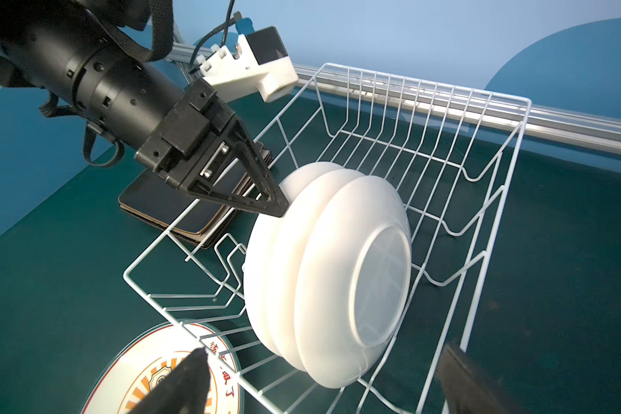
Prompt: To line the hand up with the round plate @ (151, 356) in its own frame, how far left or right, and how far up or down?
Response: It's 8.6 inches left and 8.5 inches down in the gripper's frame.

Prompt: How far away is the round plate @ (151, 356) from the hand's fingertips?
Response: About 13.7 inches from the round plate @ (151, 356).

